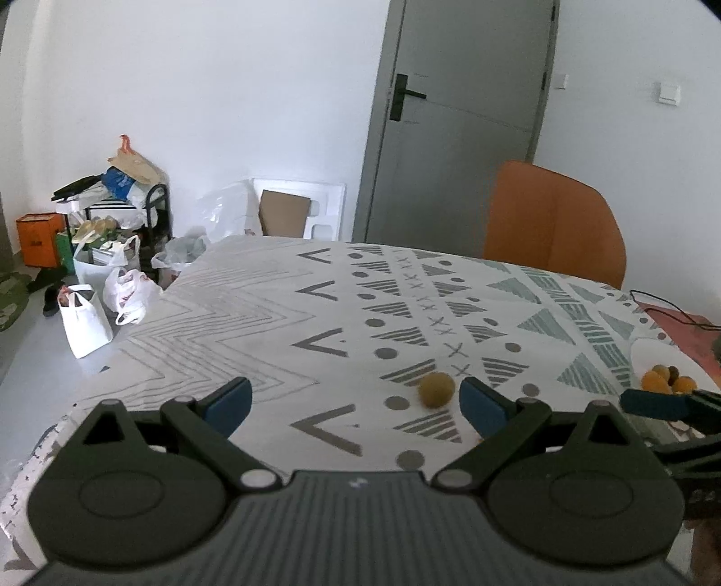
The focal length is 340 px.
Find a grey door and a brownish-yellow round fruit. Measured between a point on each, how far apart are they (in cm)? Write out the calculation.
Grey door: at (460, 122), depth ~ 140.7 cm
Brownish-yellow round fruit: at (436, 390), depth ~ 22.9 cm
Gap in the image plane ~ 102.9 cm
Depth gap = 140.7 - 22.9 = 117.8 cm
Distance = sqrt(gap in the image plane**2 + depth gap**2) = sqrt(102.9**2 + 117.8**2) = 156.4 cm
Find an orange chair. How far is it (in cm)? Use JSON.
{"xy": [554, 221], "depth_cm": 72.7}
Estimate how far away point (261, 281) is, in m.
0.347
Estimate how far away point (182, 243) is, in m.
1.435
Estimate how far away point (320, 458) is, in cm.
18.6
